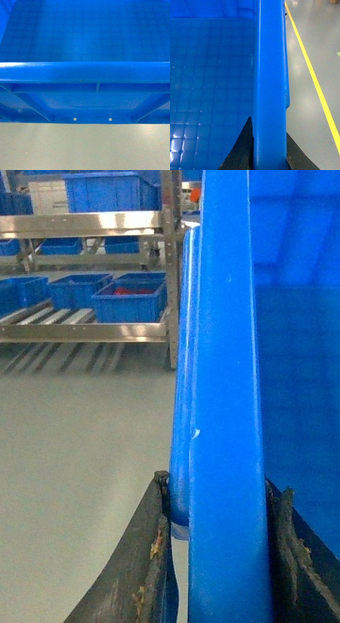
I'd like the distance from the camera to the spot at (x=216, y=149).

219 millimeters

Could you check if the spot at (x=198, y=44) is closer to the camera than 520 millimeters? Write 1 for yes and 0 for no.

1

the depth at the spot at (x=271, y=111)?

71 millimeters

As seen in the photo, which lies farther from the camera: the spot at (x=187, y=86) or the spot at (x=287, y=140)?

the spot at (x=187, y=86)

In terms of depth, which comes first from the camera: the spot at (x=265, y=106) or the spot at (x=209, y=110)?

the spot at (x=265, y=106)

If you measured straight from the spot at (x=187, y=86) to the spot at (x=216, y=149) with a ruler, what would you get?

116 millimeters

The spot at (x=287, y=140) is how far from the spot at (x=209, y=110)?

183 millimeters

